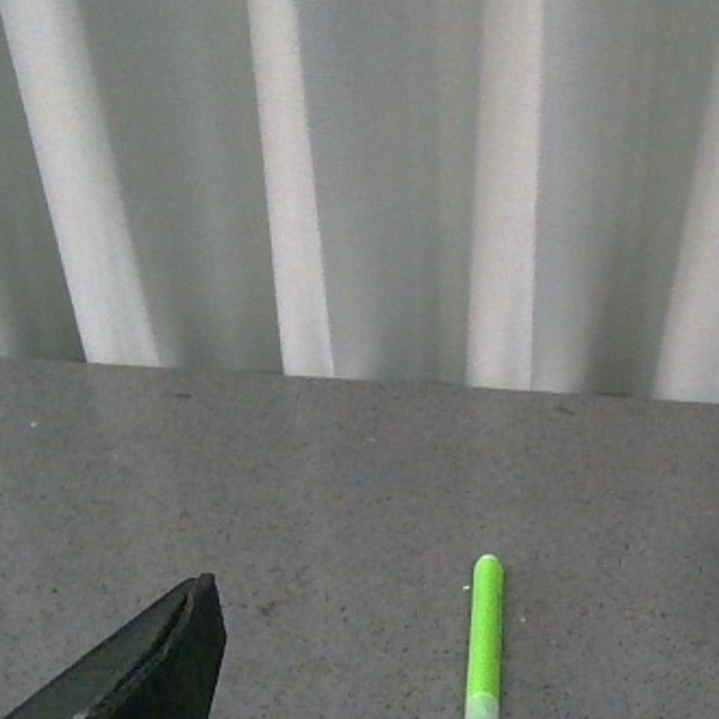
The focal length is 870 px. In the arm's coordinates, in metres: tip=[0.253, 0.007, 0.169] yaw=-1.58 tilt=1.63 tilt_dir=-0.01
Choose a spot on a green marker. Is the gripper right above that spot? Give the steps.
Green marker: at (487, 583)
Spot straight below the gripper: below the picture
Gap right in the picture ~ 0.002 m
Gap up in the picture ~ 0.298 m
Picture right, in the arm's axes = (cos(yaw), sin(yaw)) = (cos(-1.58), sin(-1.58)) = (-0.009, -1.000)
Picture up, in the arm's axes = (-sin(yaw), cos(yaw)) = (1.000, -0.009)
Move = gap right * picture right + gap up * picture up = 0.002 * (-0.009, -1.000) + 0.298 * (1.000, -0.009) = (0.298, -0.005) m
New position = tip + move = (0.253, 0.007) + (0.298, -0.005) = (0.551, 0.002) m
Distance to move = sqrt(0.298**2 + (-0.005)**2) = 0.298 m
Lined up (within 0.02 m)? 0.298 >= 0.02, so no
